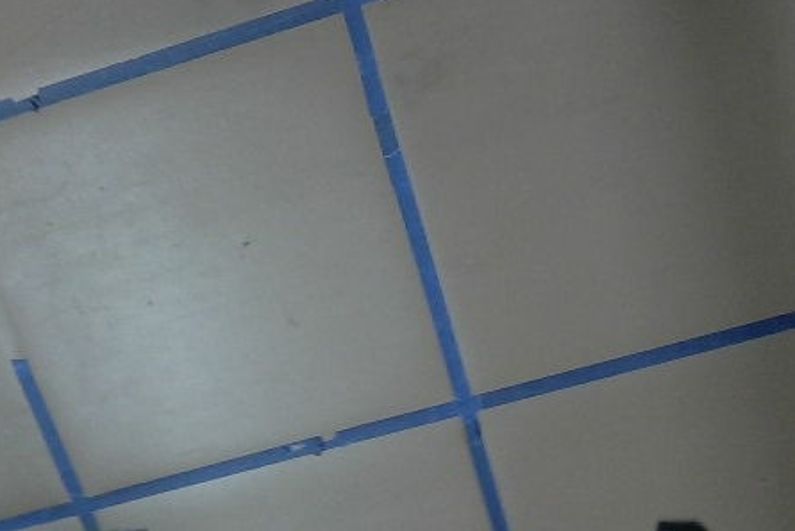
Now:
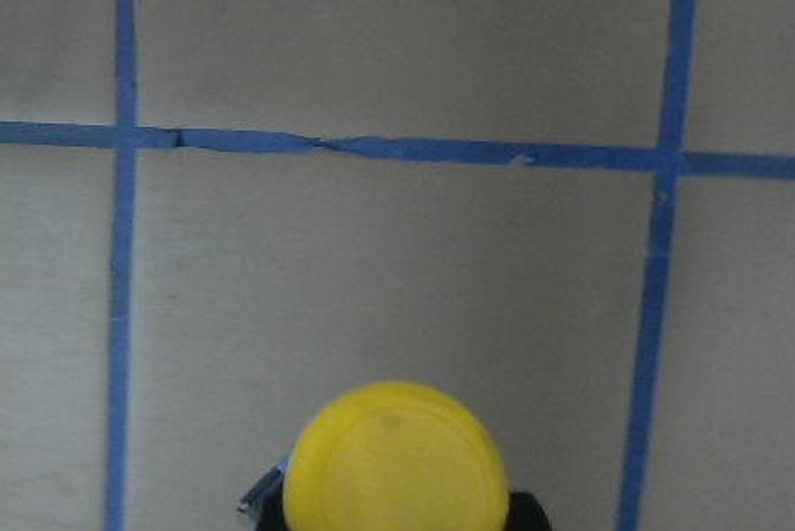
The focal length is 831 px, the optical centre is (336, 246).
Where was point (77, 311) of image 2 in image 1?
[354, 162]
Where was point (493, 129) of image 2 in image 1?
out of view
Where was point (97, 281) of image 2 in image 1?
[363, 131]
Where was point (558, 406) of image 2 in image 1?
[774, 89]
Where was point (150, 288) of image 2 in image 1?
[409, 120]
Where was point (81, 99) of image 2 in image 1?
out of view
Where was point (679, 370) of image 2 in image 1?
out of view
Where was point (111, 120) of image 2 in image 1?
out of view
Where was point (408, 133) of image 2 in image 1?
out of view
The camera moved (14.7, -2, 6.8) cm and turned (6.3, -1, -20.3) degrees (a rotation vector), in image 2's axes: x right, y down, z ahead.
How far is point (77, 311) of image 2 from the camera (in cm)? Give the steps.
Same point in image 1: (354, 162)
Lens distortion: small
Without the rotation = (354, 162) rotated by (-6.3, 1, 20.3) degrees = (380, 266)
Shift in x = 380 - 77 = 303 px
Pixels from centre = 380 - 336 = 44 px
Depth = (focal length * move right - pixels from centre * move ahead) / shift = (831 * 14.7 - 44 * 6.8) / 303 = (12215.7 - 299.2) / 303 = 11916.5 / 303 = 39.3 cm
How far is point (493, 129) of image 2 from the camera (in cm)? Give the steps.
Same point in image 1: out of view, so can't triangulate
Depth ≈ 35.7 cm
